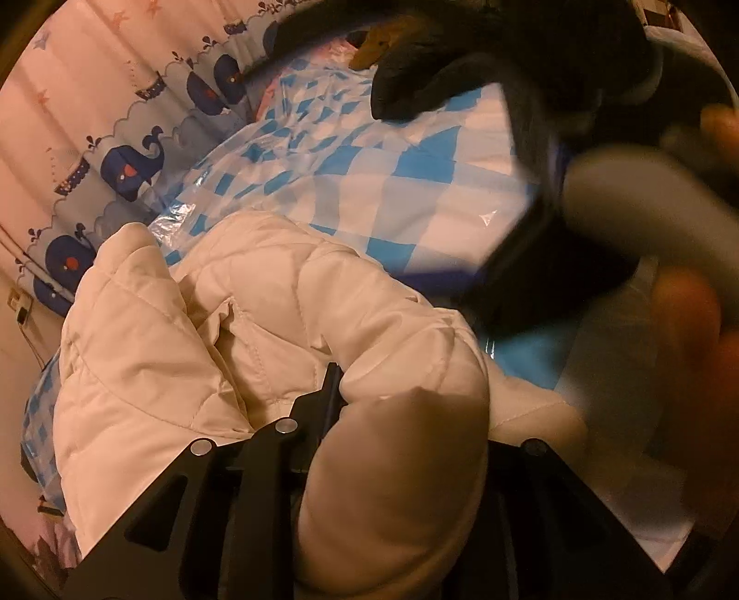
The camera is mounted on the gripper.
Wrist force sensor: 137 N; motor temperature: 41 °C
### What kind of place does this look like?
It looks like a bedroom.

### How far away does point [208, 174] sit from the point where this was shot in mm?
628 mm.

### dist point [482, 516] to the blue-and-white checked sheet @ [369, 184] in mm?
311 mm.

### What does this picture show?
A black gripper is at a cream quilted garment or padded cloth, with a blurry dark device and a person's fingers on the right.

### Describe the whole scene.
A cream quilted item is bunched up at the jaws of a black gripper, in front of a blue-and-white checked cover. A curtain with whales and boats on it hangs on the left. On the right, a blurry dark device and some fingers block part of the view.

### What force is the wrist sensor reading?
The wrist force sensor reads 137 N.

